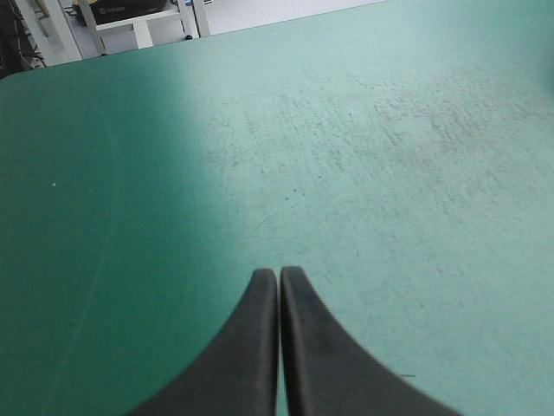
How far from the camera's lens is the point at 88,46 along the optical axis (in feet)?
9.324

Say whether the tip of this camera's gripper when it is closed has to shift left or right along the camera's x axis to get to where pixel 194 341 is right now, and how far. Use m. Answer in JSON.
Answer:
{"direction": "left", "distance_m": 0.057}

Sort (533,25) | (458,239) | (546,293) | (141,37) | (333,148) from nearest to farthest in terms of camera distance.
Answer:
(546,293)
(458,239)
(333,148)
(533,25)
(141,37)

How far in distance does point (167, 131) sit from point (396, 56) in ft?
1.062

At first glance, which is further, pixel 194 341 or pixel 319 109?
pixel 319 109

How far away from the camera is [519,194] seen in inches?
14.52

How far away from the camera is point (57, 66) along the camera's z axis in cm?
69.1

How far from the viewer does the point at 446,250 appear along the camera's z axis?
33.3cm

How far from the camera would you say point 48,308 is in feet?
1.097

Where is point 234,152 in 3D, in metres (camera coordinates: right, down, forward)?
(-0.043, -0.036, 0.461)

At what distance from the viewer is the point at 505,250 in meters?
0.327

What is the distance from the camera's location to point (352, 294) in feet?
1.025

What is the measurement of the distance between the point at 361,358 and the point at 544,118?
1.534ft

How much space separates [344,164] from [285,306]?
340 millimetres

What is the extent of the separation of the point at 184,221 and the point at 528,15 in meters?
0.596

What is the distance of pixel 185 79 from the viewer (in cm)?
60.8

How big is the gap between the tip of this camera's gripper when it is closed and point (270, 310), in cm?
2.8

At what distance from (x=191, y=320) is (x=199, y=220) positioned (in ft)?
0.332

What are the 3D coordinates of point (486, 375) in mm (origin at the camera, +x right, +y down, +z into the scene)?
(128, 114, 260)

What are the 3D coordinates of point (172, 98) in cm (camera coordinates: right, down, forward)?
(-13.4, -11.7, 57.0)

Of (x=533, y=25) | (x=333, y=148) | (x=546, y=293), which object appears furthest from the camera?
(x=533, y=25)

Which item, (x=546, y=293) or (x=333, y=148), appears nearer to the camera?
(x=546, y=293)

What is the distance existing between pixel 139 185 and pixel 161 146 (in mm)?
68

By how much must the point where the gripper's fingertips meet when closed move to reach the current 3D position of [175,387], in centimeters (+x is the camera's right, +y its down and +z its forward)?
(-1.7, -0.1, -5.4)

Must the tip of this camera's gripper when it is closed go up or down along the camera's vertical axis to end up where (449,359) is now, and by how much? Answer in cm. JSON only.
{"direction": "down", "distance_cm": 7.6}

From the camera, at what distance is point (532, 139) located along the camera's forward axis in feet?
1.382

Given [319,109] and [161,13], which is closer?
[319,109]
